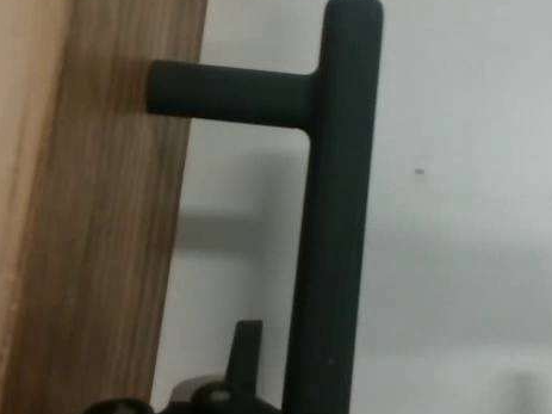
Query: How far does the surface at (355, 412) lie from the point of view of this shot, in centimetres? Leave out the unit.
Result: 23.1
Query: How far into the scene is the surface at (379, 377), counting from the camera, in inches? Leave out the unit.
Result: 9.2
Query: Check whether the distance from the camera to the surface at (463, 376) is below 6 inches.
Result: nope
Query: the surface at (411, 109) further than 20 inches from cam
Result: nope
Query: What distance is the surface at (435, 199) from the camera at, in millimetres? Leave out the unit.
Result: 244
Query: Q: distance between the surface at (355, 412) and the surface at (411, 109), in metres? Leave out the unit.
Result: 0.105
